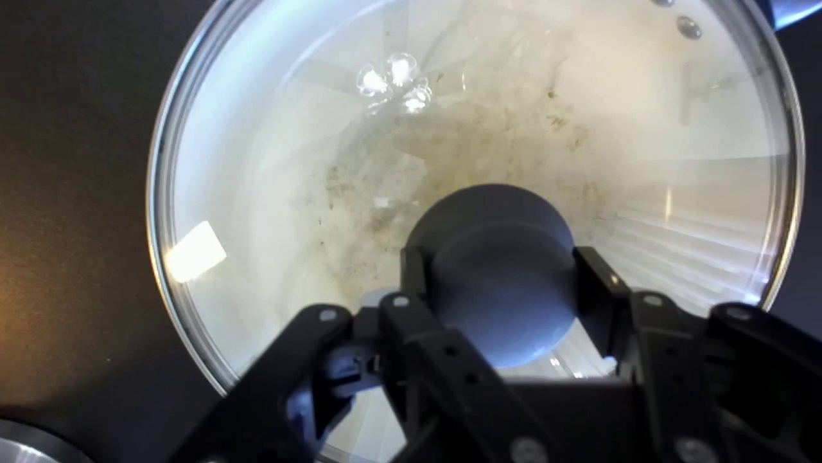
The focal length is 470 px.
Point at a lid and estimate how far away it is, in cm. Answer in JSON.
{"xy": [352, 107], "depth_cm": 25.1}
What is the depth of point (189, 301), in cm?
20.7
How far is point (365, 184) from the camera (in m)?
0.265
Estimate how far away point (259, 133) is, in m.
0.244
